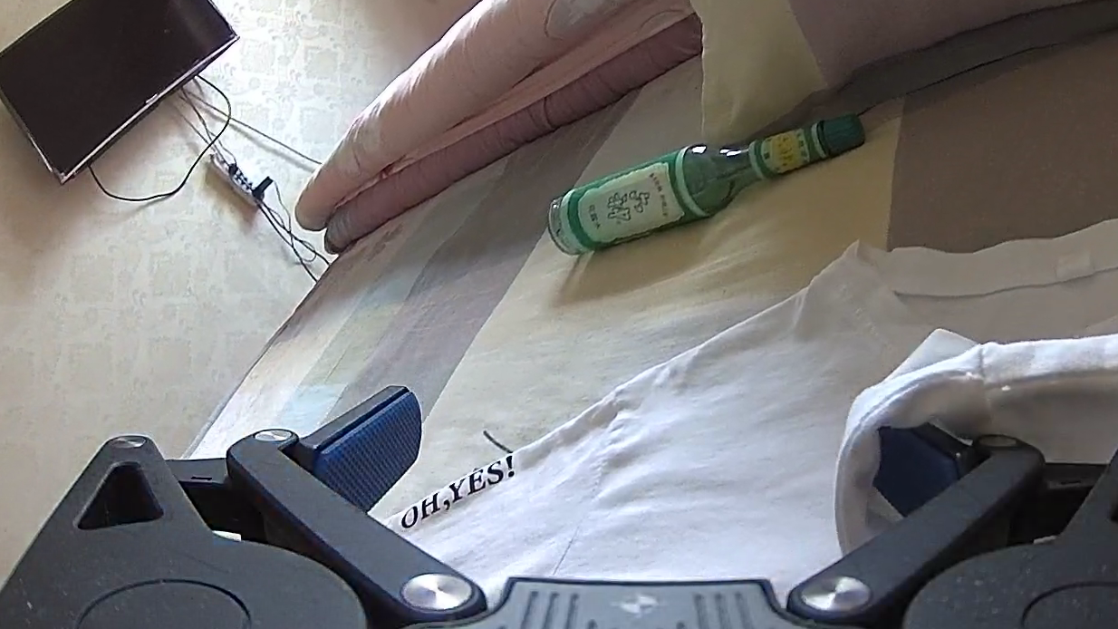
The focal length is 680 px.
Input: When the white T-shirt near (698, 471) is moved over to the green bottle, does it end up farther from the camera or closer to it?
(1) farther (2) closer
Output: (1)
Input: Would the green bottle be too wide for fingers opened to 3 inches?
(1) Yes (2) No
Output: (2)
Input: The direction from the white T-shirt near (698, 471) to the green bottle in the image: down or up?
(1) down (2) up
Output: (2)
